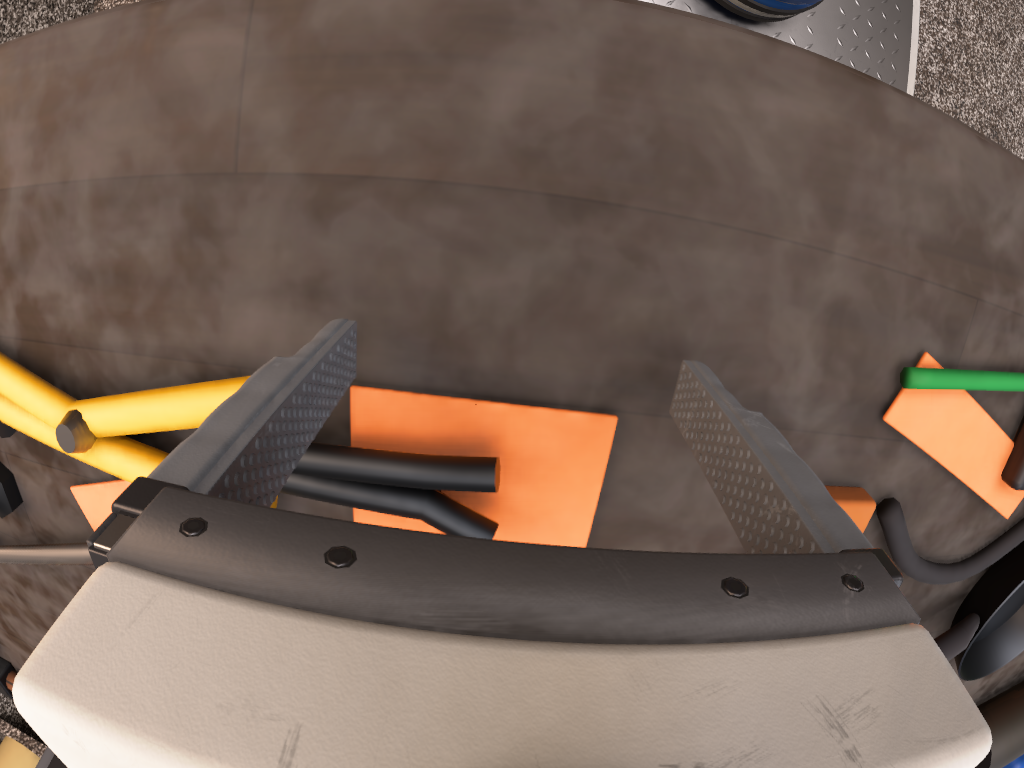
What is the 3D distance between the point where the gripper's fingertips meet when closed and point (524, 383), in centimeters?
2.6

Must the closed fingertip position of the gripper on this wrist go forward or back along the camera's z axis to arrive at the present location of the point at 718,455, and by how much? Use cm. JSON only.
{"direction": "back", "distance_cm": 4.6}

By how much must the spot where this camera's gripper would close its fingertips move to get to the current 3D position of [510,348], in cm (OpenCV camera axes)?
(-0.3, -0.9, 1.9)

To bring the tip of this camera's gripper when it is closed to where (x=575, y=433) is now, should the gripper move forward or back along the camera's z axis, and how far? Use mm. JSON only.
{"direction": "forward", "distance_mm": 28}

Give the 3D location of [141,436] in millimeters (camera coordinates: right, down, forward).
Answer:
(-206, 29, 247)

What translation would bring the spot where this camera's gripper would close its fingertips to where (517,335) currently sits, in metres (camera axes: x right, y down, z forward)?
(0.000, -0.014, 0.016)

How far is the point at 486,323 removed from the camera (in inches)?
8.75

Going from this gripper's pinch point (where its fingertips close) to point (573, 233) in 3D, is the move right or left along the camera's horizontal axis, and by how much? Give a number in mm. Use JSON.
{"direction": "right", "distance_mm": 22}

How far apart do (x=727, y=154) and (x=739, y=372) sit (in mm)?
98

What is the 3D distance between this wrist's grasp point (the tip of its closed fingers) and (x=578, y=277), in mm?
45

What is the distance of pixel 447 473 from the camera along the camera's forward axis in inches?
8.57

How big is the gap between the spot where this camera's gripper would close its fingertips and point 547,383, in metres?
0.029

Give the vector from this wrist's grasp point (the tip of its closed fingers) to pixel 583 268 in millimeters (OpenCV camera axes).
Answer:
(27, -41, 5)

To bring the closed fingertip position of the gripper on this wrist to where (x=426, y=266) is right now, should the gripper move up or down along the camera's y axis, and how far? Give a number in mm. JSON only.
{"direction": "up", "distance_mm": 42}

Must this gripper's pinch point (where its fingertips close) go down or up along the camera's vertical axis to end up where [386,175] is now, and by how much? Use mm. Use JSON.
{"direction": "up", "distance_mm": 77}

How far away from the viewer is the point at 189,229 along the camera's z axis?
0.668 ft

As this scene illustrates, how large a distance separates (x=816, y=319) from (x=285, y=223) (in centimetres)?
24.1

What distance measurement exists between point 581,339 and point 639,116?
0.096 meters

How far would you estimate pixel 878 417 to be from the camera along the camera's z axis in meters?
0.240

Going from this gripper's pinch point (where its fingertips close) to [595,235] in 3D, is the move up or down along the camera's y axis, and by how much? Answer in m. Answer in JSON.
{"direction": "up", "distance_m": 0.053}
